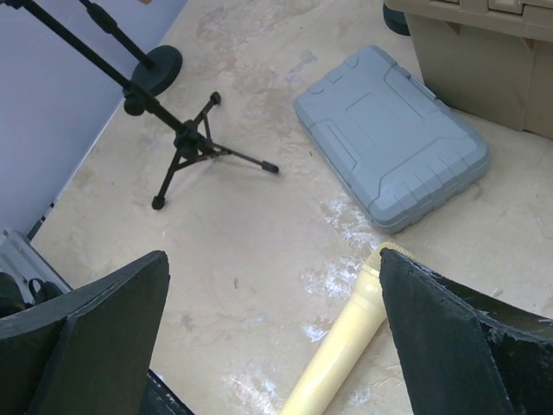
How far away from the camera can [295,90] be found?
51.4 centimetres

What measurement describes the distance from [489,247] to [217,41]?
0.53 meters

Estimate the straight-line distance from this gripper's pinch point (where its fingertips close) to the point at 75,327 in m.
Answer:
0.08

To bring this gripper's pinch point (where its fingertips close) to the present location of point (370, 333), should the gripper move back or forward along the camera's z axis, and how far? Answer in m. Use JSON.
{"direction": "forward", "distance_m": 0.175}

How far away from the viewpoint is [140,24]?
2.466ft

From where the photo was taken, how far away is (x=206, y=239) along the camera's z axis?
0.48 m

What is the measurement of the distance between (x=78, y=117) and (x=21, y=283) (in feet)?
1.05

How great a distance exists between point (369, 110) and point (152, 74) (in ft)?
1.45

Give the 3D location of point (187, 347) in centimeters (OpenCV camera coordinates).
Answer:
(-10.4, 16.2, 43.2)

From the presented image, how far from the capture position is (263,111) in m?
0.53

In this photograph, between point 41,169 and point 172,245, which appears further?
point 41,169

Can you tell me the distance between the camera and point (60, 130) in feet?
2.31

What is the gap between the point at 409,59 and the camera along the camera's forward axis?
44.9cm

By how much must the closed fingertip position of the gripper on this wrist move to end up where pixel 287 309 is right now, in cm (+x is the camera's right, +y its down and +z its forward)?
(1.4, 7.9, 24.6)

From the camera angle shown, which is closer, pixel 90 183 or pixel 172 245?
pixel 172 245

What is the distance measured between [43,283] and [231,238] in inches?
13.29

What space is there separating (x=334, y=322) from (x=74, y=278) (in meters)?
0.42

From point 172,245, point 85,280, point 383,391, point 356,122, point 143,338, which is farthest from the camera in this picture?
point 85,280

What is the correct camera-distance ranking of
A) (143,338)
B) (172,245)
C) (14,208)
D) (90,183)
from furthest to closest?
(14,208)
(90,183)
(172,245)
(143,338)

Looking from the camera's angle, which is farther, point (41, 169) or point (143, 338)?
point (41, 169)

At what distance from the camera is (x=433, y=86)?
38.3 cm

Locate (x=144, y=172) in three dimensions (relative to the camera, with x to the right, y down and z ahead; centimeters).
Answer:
(-20.8, -5.5, 59.1)

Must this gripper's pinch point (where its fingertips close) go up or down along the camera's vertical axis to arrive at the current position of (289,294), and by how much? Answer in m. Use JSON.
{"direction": "down", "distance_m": 0.064}

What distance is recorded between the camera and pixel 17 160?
0.67 m

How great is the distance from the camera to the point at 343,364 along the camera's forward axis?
1.048 feet

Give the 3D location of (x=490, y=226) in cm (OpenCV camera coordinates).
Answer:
(19.4, 1.7, 33.8)

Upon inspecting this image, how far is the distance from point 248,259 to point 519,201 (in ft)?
0.92
